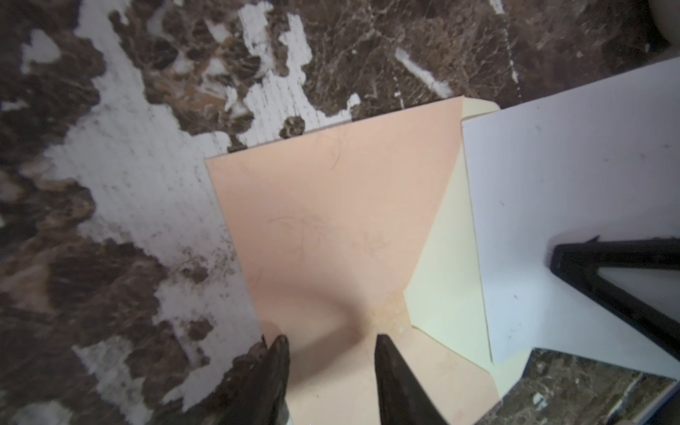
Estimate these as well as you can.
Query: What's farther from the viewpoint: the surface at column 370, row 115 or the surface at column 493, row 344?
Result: The surface at column 493, row 344.
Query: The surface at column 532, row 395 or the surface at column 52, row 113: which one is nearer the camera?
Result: The surface at column 52, row 113.
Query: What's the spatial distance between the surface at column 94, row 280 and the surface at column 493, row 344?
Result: 18.2cm.
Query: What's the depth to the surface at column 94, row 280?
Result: 7.7cm.
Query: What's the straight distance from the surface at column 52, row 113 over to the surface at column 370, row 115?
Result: 10.2cm.
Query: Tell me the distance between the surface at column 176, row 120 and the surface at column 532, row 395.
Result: 23.5cm.
